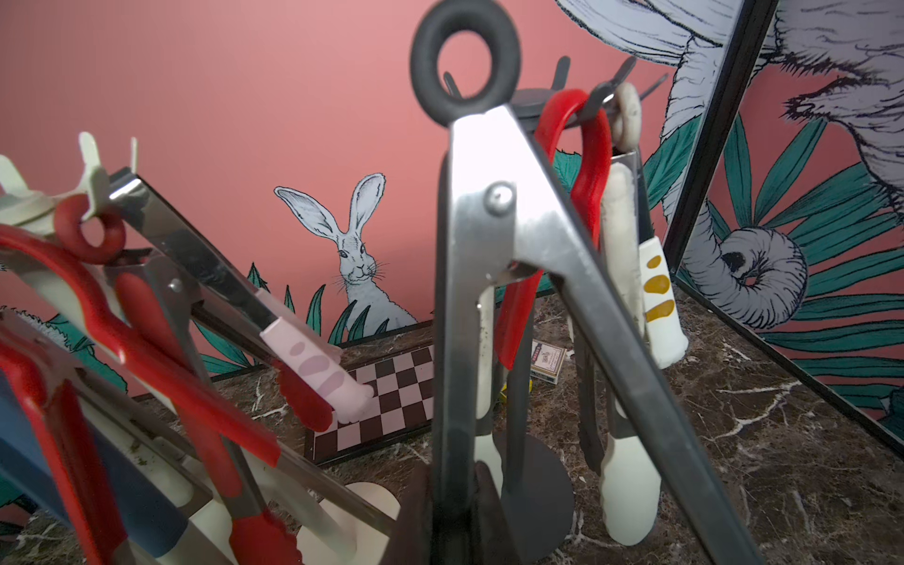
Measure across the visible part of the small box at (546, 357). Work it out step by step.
True size: about 6.1 cm
Endpoints: (540, 379), (550, 344)
Size in the image = sqrt((550 - 540)^2 + (379 - 344)^2) = 36 px
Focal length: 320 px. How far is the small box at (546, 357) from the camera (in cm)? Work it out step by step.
Distance = focal length * true size / size in the image = 320 * 6.1 / 36 = 54.2 cm
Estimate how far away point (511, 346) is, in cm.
16.5
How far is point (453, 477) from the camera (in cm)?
7.1
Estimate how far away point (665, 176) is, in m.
0.63
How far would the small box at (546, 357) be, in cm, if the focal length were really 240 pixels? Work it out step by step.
Distance = focal length * true size / size in the image = 240 * 6.1 / 36 = 40.7 cm
